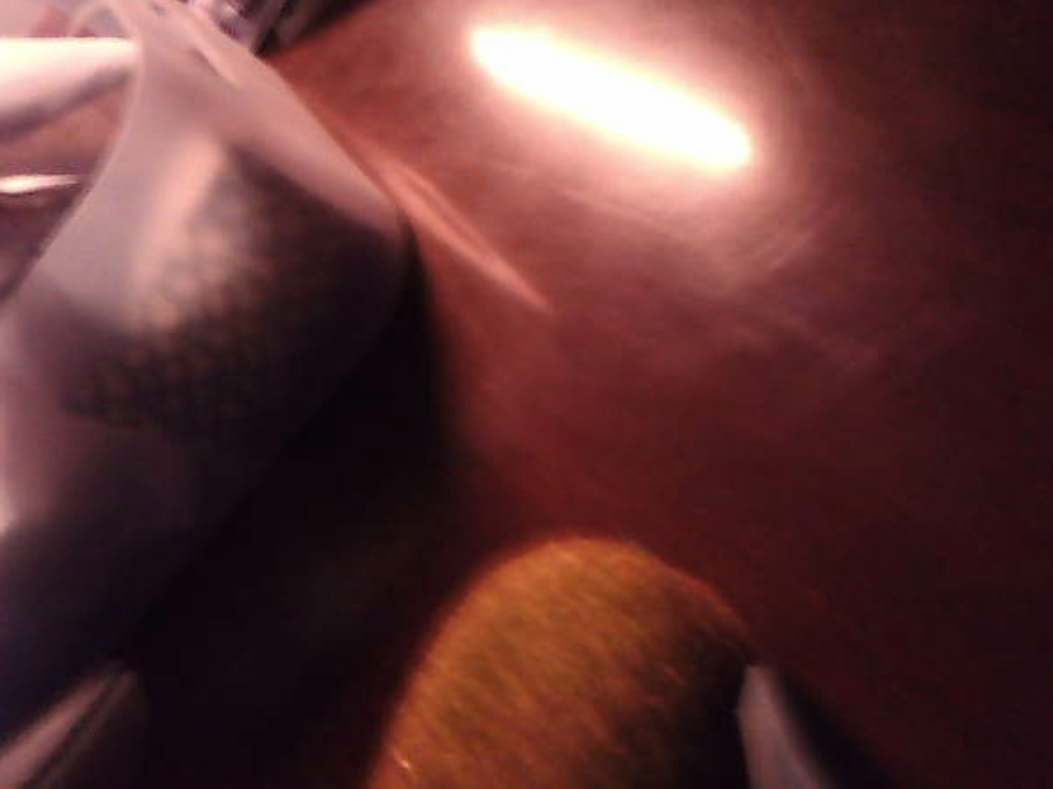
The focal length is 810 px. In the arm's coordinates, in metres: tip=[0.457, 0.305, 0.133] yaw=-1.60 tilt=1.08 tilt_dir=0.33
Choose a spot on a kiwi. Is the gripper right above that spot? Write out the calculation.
Kiwi: pixel (562, 665)
Going straight down, the gripper lands at: (546, 683)
Offset right in the image ≈ 0.002 m
Offset up in the image ≈ 0.003 m
Image right, in the arm's axes = (cos(yaw), sin(yaw)) = (cos(-1.60), sin(-1.60)) = (-0.029, -1.000)
Image up, in the arm's axes = (-sin(yaw), cos(yaw)) = (1.000, -0.029)
Move = offset right × image right + offset up × image up = 0.002 × (-0.029, -1.000) + 0.003 × (1.000, -0.029) = (0.003, -0.002) m
Target = tip + move = (0.457, 0.305) + (0.003, -0.002) = (0.460, 0.303) m
Length of the move = √(0.003² + (-0.002)²) = 0.004 m
Lined up (within 0.02 m)? 0.004 < 0.02, so yes
